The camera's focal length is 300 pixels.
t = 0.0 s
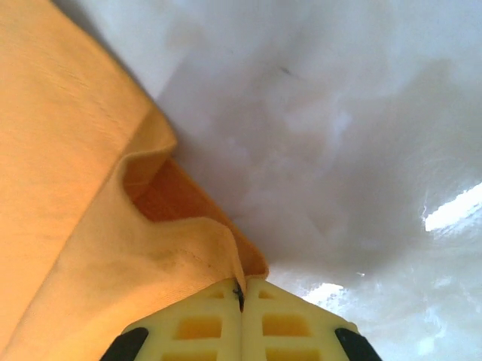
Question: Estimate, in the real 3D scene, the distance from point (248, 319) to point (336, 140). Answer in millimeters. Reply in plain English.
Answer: Close to 55 millimeters.

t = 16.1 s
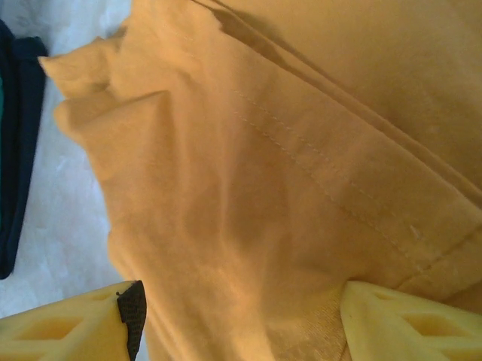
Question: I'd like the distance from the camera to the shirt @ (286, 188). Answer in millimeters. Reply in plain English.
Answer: Close to 105 millimeters.

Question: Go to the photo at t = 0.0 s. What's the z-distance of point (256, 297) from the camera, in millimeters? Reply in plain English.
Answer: 78 millimeters.

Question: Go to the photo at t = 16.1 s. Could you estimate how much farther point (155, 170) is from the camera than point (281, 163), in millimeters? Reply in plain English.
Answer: Roughly 39 millimeters farther from the camera.

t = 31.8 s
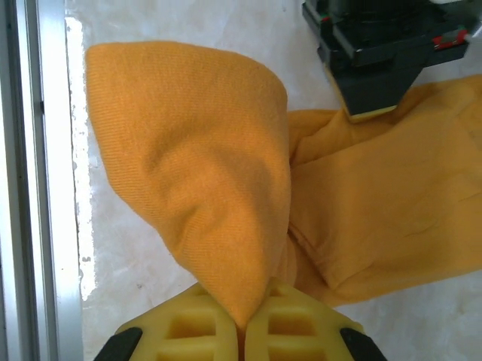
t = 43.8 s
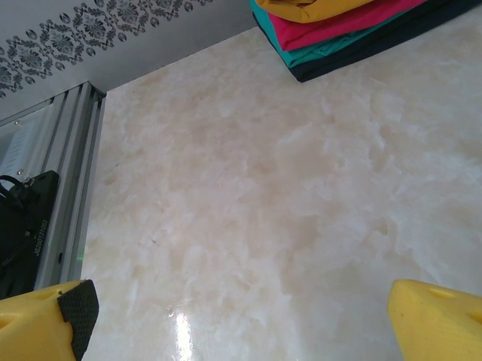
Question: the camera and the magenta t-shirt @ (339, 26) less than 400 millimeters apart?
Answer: Yes.

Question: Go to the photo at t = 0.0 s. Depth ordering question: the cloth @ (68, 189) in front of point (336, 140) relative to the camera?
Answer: No.

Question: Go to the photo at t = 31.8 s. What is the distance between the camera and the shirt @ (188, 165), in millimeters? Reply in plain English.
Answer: That's 67 millimeters.

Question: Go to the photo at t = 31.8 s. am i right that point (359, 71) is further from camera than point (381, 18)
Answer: Yes.

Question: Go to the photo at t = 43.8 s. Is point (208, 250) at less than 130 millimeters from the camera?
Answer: No.

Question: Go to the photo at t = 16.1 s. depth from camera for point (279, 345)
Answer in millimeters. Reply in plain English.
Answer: I'd say 96 millimeters.

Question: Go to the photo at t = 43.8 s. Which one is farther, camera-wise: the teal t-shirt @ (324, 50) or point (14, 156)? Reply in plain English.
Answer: Farther: point (14, 156)

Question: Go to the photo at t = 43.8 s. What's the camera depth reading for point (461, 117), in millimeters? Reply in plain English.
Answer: Roughly 244 millimeters from the viewpoint.

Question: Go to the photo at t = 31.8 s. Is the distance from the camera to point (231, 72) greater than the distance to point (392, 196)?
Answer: No.

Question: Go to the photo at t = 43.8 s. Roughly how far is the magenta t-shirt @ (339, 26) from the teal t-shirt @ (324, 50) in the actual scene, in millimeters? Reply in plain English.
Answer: Estimated: 29 millimeters.

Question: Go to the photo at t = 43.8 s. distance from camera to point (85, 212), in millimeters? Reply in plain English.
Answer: Roughly 343 millimeters from the viewpoint.

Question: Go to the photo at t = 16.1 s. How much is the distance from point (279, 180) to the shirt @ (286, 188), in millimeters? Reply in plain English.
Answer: Just about 4 millimeters.

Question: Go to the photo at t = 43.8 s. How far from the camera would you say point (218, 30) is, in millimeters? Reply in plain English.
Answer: Estimated at 500 millimeters.

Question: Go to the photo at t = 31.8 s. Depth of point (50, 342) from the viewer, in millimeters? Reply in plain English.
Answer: It's 239 millimeters away.

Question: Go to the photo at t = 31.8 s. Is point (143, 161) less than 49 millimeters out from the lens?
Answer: No.

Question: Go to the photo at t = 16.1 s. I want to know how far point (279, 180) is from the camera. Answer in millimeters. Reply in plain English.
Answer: Looks like 107 millimeters.

